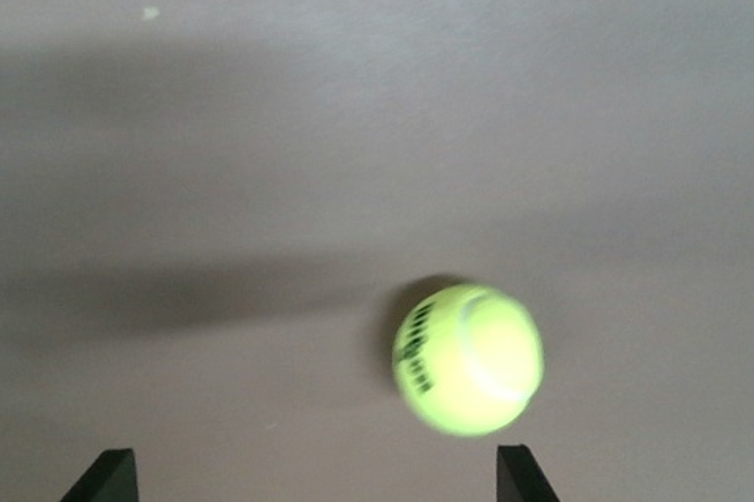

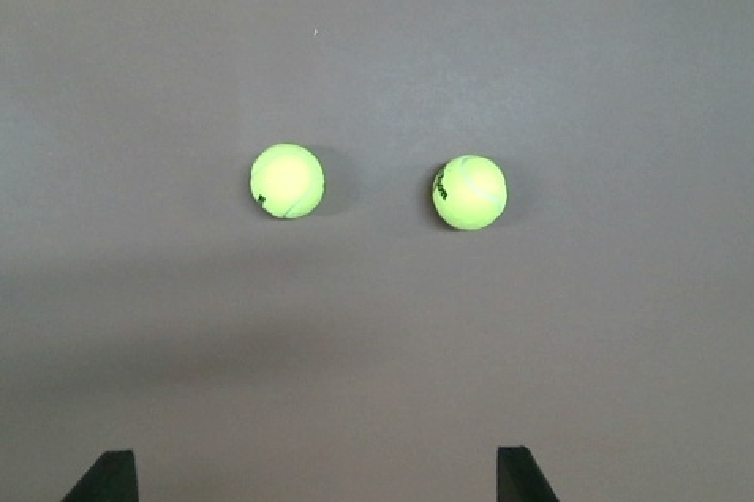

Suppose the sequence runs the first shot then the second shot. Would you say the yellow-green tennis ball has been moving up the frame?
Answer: yes
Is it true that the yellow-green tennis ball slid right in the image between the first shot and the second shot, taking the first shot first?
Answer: no
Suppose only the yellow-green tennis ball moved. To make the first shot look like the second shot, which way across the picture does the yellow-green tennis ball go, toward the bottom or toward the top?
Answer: toward the top
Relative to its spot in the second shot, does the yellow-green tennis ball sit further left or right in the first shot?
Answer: right
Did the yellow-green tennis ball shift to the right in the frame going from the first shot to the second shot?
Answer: no
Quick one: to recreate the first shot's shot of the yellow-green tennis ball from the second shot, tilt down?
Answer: no
